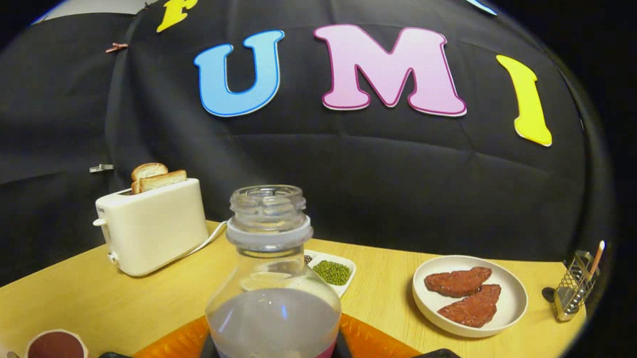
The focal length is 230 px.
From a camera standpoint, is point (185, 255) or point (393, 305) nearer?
point (393, 305)

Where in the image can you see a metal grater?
(575, 287)

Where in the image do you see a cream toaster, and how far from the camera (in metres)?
(151, 226), 0.318 metres

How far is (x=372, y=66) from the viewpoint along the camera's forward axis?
0.487 meters

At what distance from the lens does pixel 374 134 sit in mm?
512

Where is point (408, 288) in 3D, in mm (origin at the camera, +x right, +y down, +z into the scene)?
(137, 170, 284)

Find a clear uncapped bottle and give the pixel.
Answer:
[273, 308]

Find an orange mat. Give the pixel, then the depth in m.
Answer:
[380, 346], 0.084 m

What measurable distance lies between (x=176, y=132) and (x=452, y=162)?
786 millimetres

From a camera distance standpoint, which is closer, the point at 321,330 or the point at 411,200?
the point at 321,330

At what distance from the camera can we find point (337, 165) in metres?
0.543

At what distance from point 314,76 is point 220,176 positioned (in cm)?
40.5

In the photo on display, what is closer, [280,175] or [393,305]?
[393,305]

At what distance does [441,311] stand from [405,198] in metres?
0.320

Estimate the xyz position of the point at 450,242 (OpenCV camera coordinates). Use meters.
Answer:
(0.328, 0.156, 0.488)

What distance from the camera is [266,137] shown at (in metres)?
0.581

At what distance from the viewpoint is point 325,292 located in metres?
0.093

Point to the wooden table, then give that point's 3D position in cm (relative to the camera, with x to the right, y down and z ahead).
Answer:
(101, 301), at (-35.1, 21.6, 20.4)

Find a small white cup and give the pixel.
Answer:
[56, 356]

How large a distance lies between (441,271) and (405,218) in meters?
0.204

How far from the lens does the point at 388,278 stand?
311 millimetres

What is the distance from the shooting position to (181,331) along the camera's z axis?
0.271ft

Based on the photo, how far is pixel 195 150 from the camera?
0.645 meters
